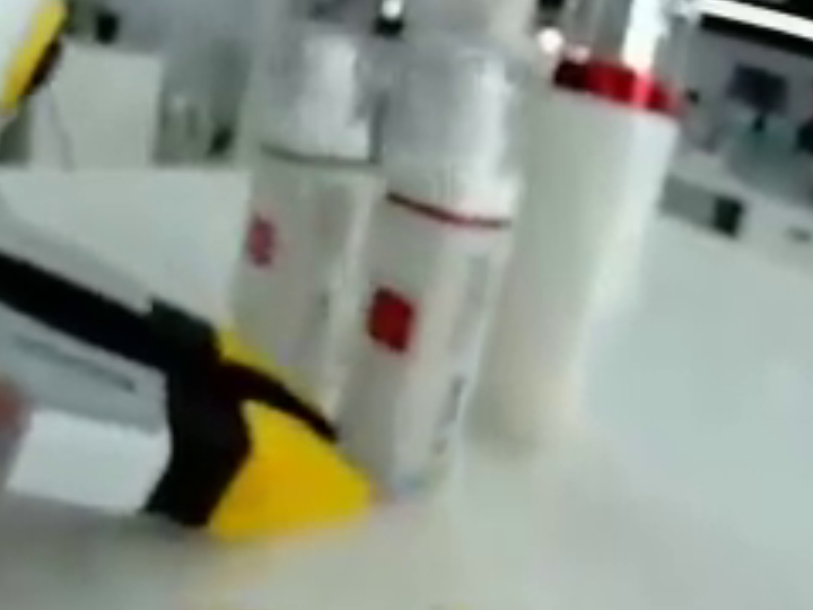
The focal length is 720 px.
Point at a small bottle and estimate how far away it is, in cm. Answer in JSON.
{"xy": [442, 228], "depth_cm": 17.5}
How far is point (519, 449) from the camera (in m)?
0.243
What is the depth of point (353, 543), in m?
0.181
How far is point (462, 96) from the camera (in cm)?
17.2
